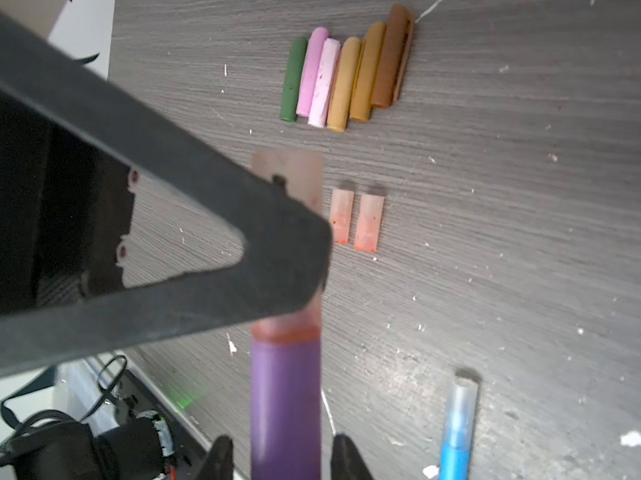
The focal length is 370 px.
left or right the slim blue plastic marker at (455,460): Right
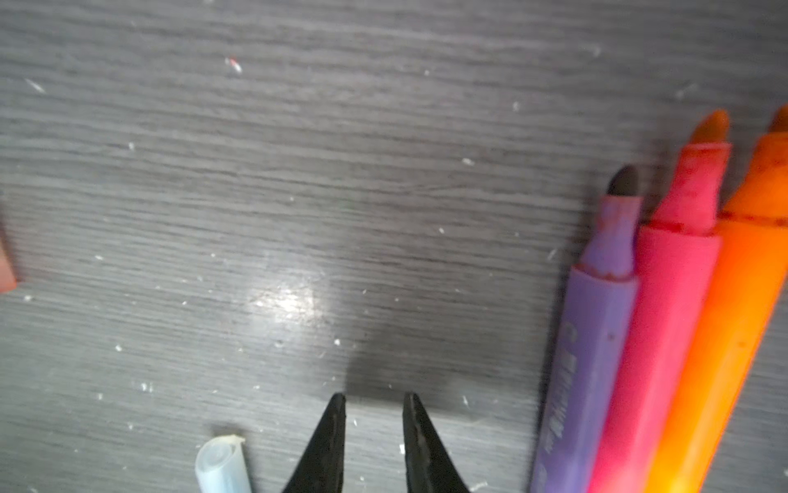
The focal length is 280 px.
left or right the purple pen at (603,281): Right
